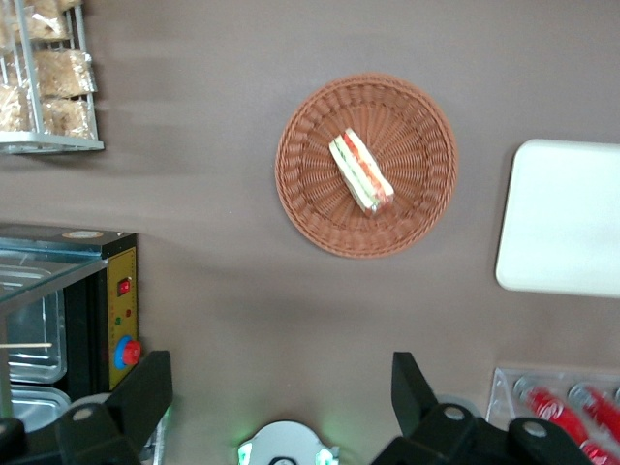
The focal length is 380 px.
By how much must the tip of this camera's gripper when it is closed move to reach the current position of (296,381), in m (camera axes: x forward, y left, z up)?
(0.570, 0.019, -0.228)

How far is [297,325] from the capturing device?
71.1 cm

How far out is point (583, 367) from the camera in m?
0.72

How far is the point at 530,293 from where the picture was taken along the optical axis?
2.276ft

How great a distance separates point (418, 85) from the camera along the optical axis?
629 mm

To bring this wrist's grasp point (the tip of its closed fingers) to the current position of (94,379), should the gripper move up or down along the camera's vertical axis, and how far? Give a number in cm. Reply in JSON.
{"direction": "down", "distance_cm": 17.6}

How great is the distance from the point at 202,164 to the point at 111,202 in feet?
0.60

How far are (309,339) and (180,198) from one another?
354mm

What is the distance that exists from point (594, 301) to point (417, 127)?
0.47 meters

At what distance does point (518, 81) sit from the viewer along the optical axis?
62.6 centimetres

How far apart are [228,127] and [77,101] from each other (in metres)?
0.24

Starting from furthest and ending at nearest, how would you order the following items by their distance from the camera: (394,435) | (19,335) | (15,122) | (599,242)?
1. (394,435)
2. (599,242)
3. (19,335)
4. (15,122)

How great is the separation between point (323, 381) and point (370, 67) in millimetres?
580

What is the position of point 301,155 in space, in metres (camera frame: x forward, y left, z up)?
(0.638, 0.019, 0.139)

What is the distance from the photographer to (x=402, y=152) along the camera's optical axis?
0.64 meters

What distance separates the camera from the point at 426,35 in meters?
0.61

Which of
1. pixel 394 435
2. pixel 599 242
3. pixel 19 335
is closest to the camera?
pixel 19 335

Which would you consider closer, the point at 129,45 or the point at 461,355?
the point at 129,45

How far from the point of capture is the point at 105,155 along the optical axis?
2.159ft

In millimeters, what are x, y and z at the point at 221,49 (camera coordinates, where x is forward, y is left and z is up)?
(623, 152, 313)

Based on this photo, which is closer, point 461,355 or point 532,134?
point 532,134

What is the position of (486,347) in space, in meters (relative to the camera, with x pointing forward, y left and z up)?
(0.715, -0.333, -0.210)

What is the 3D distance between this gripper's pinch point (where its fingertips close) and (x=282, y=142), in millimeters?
487

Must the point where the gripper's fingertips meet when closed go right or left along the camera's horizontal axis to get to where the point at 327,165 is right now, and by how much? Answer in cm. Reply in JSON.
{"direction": "right", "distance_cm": 3.8}

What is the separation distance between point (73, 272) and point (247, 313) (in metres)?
0.30

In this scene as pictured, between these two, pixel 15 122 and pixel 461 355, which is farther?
pixel 461 355

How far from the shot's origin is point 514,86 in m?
0.63
